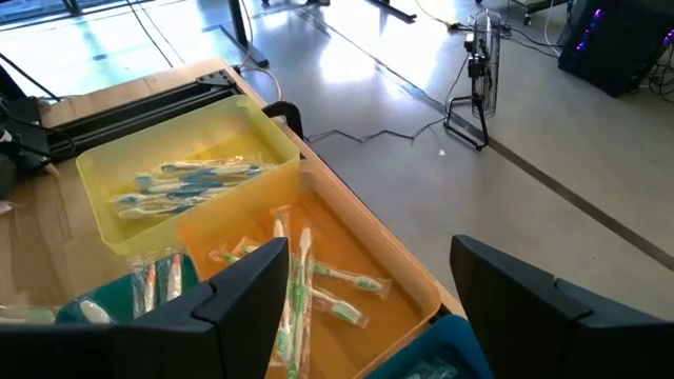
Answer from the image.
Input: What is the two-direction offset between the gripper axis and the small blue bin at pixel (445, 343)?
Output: In the gripper's own frame, pointing the fingers straight at the small blue bin at pixel (445, 343) calls for a shift of 8.9 centimeters right and 20.3 centimeters down.
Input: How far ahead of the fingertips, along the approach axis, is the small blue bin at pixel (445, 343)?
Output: Looks like 16.3 centimeters.
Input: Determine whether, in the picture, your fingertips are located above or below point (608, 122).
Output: In the picture, the fingertips are below point (608, 122).
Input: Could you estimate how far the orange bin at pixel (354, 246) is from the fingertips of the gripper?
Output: About 32.7 centimeters from the orange bin at pixel (354, 246).
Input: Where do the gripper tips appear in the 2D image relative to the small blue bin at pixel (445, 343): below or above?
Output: In the 2D image, the gripper tips are above the small blue bin at pixel (445, 343).
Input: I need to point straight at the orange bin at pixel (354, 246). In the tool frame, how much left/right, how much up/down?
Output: To line the gripper up with the orange bin at pixel (354, 246) in its own frame, it should move 0.2 centimeters right and 16.4 centimeters down.
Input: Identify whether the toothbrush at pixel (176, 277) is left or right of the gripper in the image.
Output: Looks like left.
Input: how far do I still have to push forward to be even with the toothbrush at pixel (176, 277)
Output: Around 19.0 centimeters to go.
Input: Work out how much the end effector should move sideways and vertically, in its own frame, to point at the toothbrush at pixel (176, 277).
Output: The sideways and vertical offset from the gripper's axis to the toothbrush at pixel (176, 277) is 17.9 centimeters left and 14.6 centimeters down.
